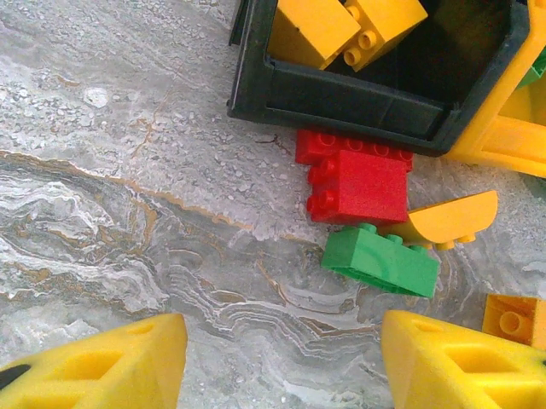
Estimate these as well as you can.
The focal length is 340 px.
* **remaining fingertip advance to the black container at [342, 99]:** 9.3 centimetres
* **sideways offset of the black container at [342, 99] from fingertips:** 2.8 centimetres right
